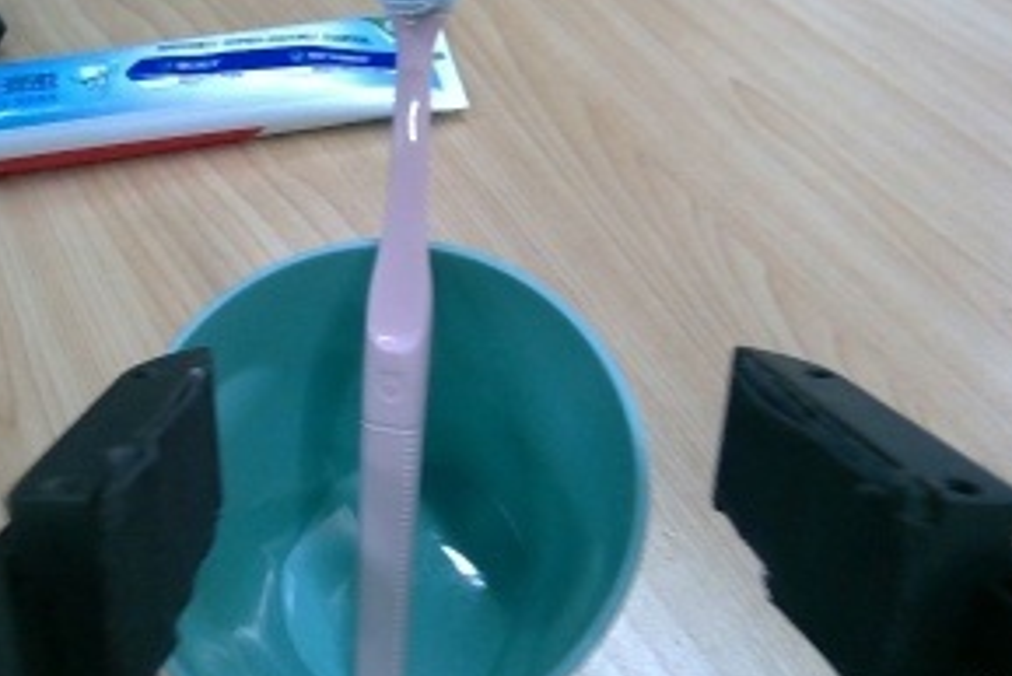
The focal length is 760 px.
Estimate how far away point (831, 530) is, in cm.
7.7
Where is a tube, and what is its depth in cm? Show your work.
Location: (187, 92)
Edge pixels: (133, 48), (146, 152)
Size in the image = √((146 - 133)² + (152 - 48)²) = 105 px
Actual size ≈ 3.7 cm
Depth = focal length × actual size / size in the image = 760 × 3.7 / 105 = 26.8 cm
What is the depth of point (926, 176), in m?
0.27
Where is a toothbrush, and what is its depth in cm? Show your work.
Location: (390, 369)
Edge pixels: (367, 336), (430, 338)
Size in the image = √((430 - 367)² + (338 - 336)²) = 63 px
Actual size ≈ 1.2 cm
Depth = focal length × actual size / size in the image = 760 × 1.2 / 63 = 14.5 cm
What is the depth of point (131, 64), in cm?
27.2
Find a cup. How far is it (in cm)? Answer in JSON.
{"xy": [607, 436], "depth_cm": 12.7}
